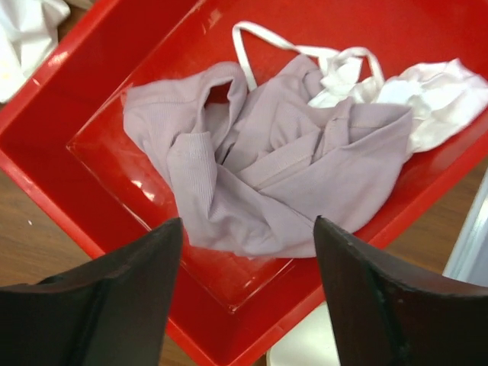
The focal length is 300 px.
Depth to the fabric near <258, 163>, please. Roughly is fine. Write numbers in words.
Twenty-four centimetres
How far forward is the glossy bin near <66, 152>, measured from the fingertips along where the gripper points? Roughly is fine. Write numbers in words.
Fourteen centimetres
how far do I still have to push forward to be even with the small white garment near <29, 22>
Roughly is fine. Write numbers in words.
Twenty-one centimetres
What is the lateral distance, with direction, from the gripper tips to the glossy bin? Roughly is fine. Write numbers in words.
Left nineteen centimetres
To grab the small white garment near <29, 22>, do I steer left or right?
Left
With a tolerance of 2 centimetres, is the gripper pointed at the fabric near <258, 163>? True or false?
False
